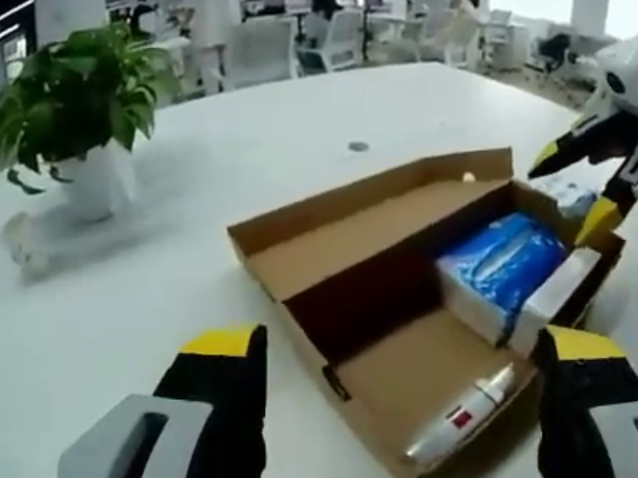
the surface at 611,360 observed depth:
6.4 cm
proximity winner the surface at 125,224 vs the surface at 626,83:
the surface at 626,83
viewer distance to the surface at 520,79:
354.0 cm
